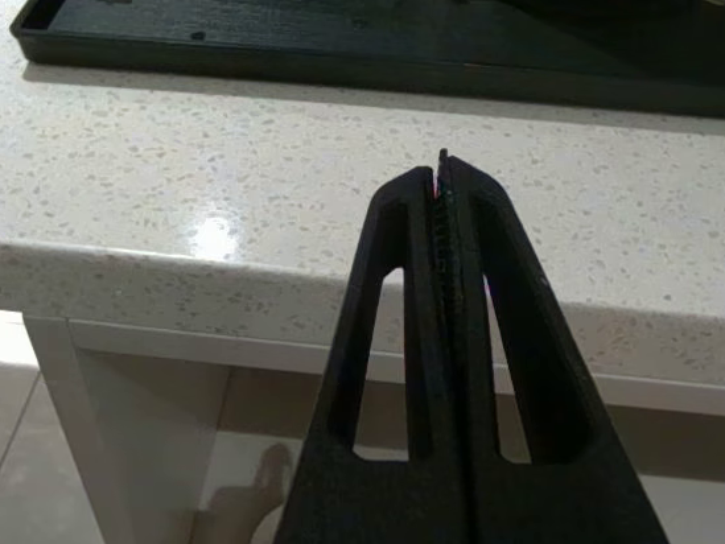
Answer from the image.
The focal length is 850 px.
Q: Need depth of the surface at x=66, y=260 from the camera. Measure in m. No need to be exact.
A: about 0.28 m
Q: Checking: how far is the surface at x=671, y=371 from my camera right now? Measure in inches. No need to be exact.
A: about 12 in
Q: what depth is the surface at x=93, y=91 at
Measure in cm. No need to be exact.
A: about 34 cm
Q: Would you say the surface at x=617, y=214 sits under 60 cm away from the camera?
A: yes
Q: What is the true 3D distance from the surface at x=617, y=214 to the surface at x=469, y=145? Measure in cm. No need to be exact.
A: about 6 cm
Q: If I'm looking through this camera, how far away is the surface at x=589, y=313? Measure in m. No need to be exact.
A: about 0.28 m
